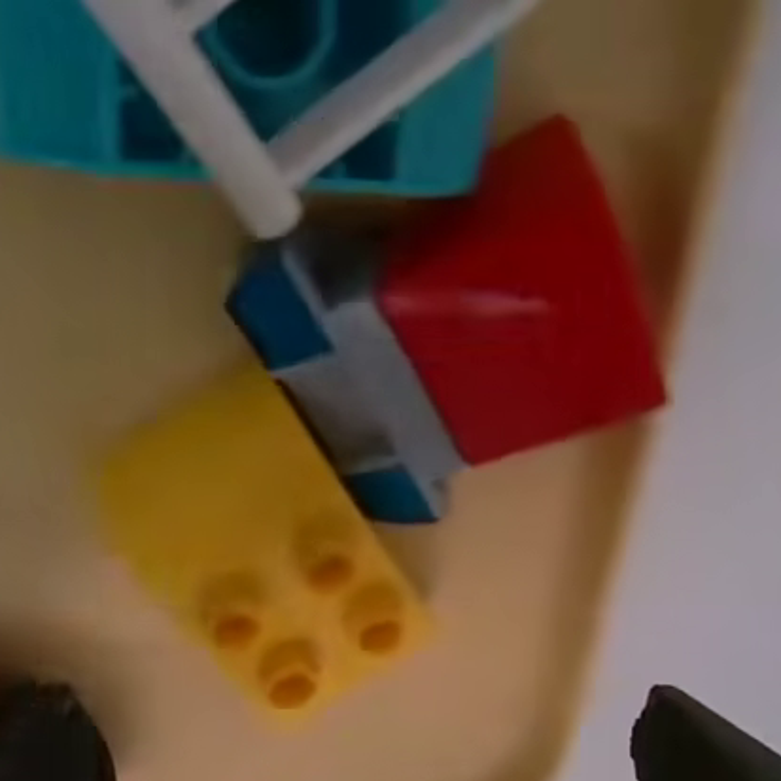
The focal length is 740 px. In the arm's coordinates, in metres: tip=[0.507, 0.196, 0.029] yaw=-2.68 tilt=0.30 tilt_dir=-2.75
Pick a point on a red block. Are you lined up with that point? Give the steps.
Red block: at (513, 307)
Going straight down, the gripper lands at: (315, 621)
Error right in the image ≈ 0.025 m
Error up in the image ≈ 0.049 m
Image right, in the arm's axes = (cos(yaw), sin(yaw)) = (cos(-2.68), sin(-2.68)) = (-0.895, -0.445)
Image up, in the arm's axes = (-sin(yaw), cos(yaw)) = (0.445, -0.895)
Move = error right · image right + error up · image up = 0.025 · (-0.895, -0.445) + 0.049 · (0.445, -0.895) = (-0.001, -0.055) m
Goal = tip + move = (0.507, 0.196) + (-0.001, -0.055) = (0.506, 0.141) m
Length of the move = √((-0.001)² + (-0.055)²) = 0.055 m
Lined up (within 0.02 m)? 0.055 ≥ 0.02, so no
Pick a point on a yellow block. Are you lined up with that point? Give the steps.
Yellow block: at (231, 515)
Going straight down, the gripper lands at: (315, 621)
Error right in the image ≈ -0.011 m
Error up in the image ≈ 0.019 m
Image right, in the arm's axes = (cos(yaw), sin(yaw)) = (cos(-2.68), sin(-2.68)) = (-0.895, -0.445)
Image up, in the arm's axes = (-sin(yaw), cos(yaw)) = (0.445, -0.895)
Move = error right · image right + error up · image up = -0.011 · (-0.895, -0.445) + 0.019 · (0.445, -0.895) = (0.018, -0.012) m
Goal = tip + move = (0.507, 0.196) + (0.018, -0.012) = (0.525, 0.184) m
Length of the move = √(0.018² + (-0.012)²) = 0.022 m
Lined up (within 0.02 m)? 0.022 ≥ 0.02, so no
